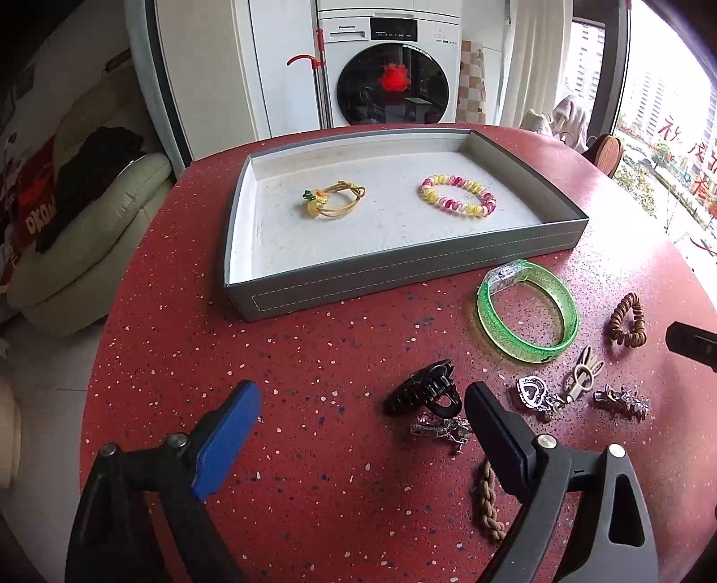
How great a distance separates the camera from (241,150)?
1.237 ft

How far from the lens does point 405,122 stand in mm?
1043

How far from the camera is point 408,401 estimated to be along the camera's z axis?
12.9cm

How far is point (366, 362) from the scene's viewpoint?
0.15m

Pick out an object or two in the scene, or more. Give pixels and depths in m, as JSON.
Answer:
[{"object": "small silver clip", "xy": [441, 428], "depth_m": 0.118}]

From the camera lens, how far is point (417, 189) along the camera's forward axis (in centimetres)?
25.1

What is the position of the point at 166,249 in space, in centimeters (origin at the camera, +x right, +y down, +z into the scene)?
(-20.4, -6.0, 23.4)

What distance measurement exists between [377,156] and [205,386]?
0.996ft

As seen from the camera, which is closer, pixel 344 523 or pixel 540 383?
pixel 344 523

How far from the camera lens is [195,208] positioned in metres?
0.28

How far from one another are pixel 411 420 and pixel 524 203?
0.802 feet

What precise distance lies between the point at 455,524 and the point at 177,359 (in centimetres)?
19.4

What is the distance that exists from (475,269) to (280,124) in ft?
3.98

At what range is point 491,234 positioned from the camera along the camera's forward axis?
0.16 m

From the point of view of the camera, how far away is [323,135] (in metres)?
0.38

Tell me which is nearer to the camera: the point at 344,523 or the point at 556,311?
the point at 344,523

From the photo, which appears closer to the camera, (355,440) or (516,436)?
(516,436)

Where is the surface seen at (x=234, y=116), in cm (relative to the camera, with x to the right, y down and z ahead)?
(-42.3, -63.2, 68.6)
